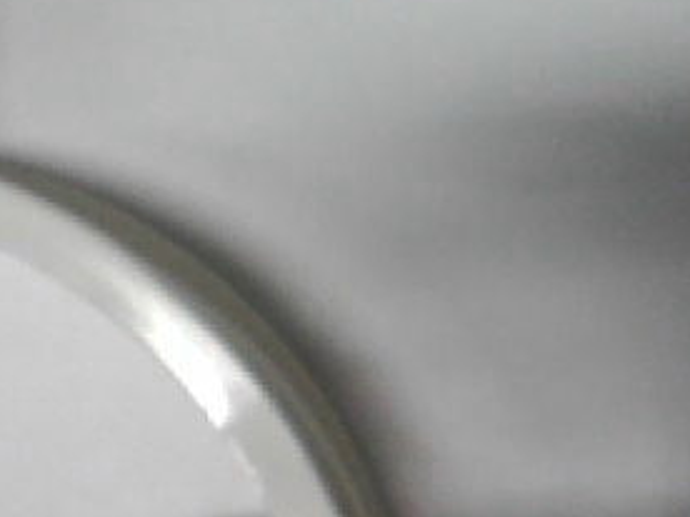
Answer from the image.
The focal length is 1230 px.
Does pixel column 58, row 273 fall at a range of less than 3.8 inches from the camera?
nope

For this image, determine the depth of pixel column 278, row 68. Use inches. Tell me briefly.
That's 5.5 inches.

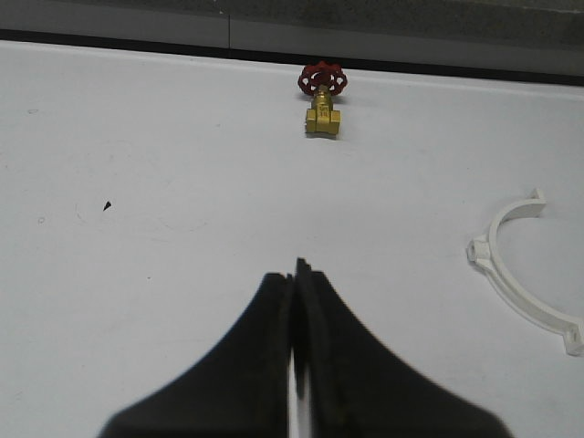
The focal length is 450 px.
Does pixel column 209, row 204 fall at a range of less than 30 inches from the camera?
yep

For this image, determine the depth of pixel column 73, row 312. Use inches. Tell me briefly.
That's 12.7 inches.

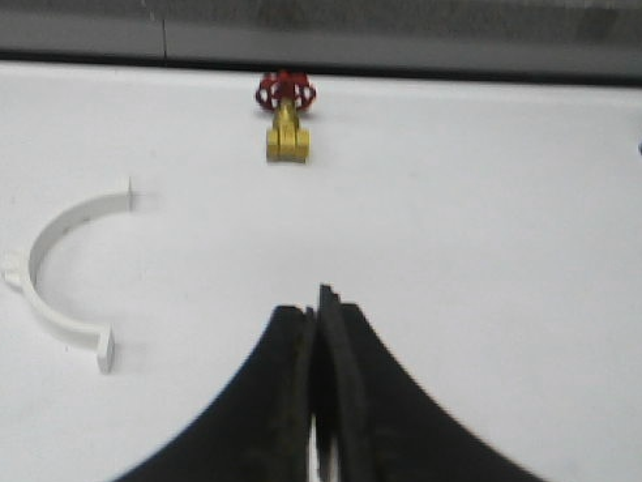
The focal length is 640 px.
Does pixel column 628, row 463 fall at a range of less than 9 inches from the camera?
nope

For this image, determine the depth of pixel column 115, row 426. Use inches. Tell me briefly.
That's 14.4 inches.

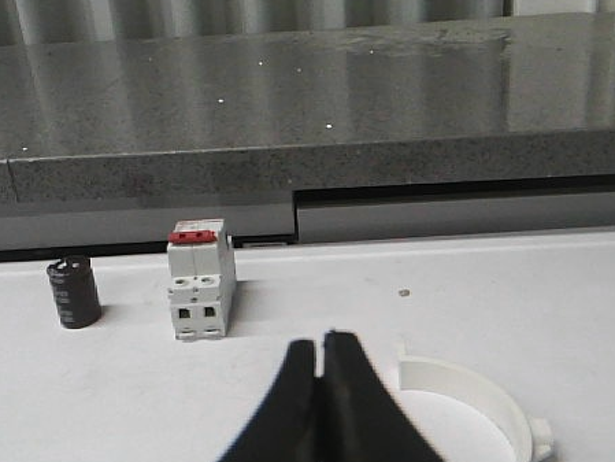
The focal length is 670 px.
Does pixel column 0, row 354 fall at a range of less than 30 inches from the camera?
yep

For this image, determine the depth of pixel column 240, row 29. Use inches. Tell me briefly.
That's 41.4 inches.

